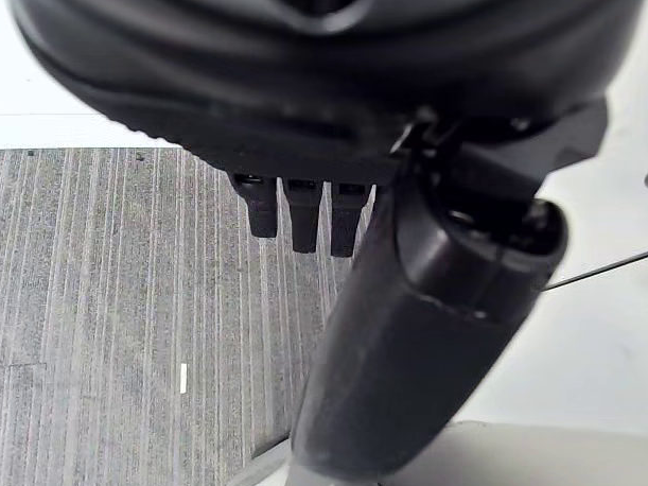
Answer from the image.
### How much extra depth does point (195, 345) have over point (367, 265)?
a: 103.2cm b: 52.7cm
b

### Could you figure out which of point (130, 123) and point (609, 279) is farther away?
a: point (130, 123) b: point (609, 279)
b

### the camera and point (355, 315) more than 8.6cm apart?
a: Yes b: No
b

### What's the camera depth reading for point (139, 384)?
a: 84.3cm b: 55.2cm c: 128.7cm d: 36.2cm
b

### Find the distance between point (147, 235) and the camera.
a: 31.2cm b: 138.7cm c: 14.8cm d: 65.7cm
d

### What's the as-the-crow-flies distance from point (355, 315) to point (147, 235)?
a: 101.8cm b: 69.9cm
b

